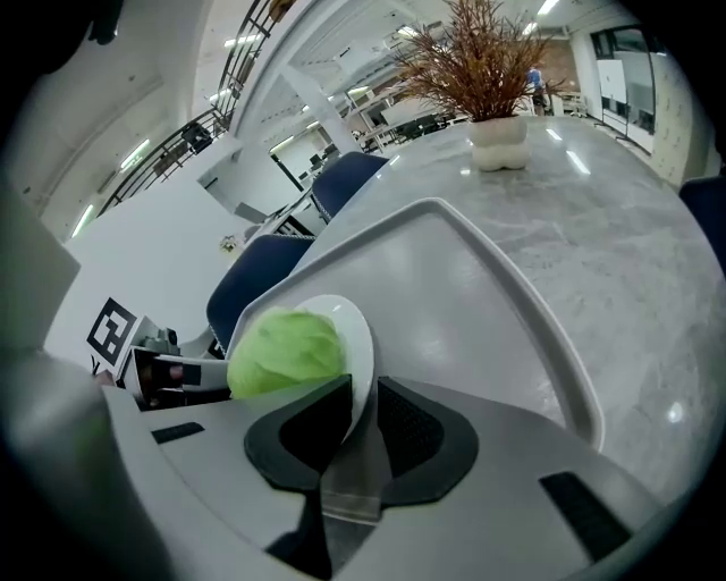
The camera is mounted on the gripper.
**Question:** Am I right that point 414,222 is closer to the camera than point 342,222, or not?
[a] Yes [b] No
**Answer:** [a] Yes

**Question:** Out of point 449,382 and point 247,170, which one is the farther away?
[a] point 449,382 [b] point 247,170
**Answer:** [b] point 247,170

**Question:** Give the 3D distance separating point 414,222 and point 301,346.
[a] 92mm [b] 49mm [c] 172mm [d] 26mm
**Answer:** [c] 172mm

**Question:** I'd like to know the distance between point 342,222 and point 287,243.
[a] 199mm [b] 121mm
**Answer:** [a] 199mm

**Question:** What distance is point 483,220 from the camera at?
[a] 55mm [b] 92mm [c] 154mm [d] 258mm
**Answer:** [c] 154mm

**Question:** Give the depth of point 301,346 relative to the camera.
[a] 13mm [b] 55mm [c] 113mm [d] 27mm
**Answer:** [c] 113mm

